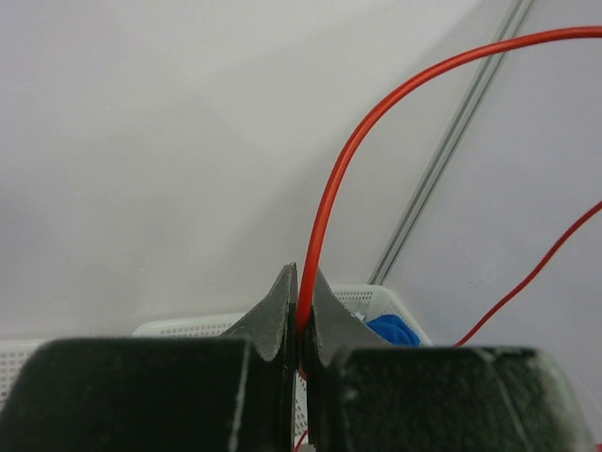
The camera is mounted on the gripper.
- What's the z-distance of the surface at (133,86) from the camera? Use inches. Round it.
= 18
- Could you check which is nearer to the camera, the surface at (356,328) or the surface at (425,89)?
= surface at (356,328)
- Tell me the distance from the viewpoint to the surface at (193,415). Use inches. Round it.
= 1
- i need the depth for the surface at (164,160)
Use inches. Round it.
= 21
- The surface at (459,194) vs the surface at (153,423): is the first one nearer the camera? (Y/N)
= N.
- I'd like to know the distance between the surface at (193,415) and the surface at (133,86). Use inches. Round it.
= 20
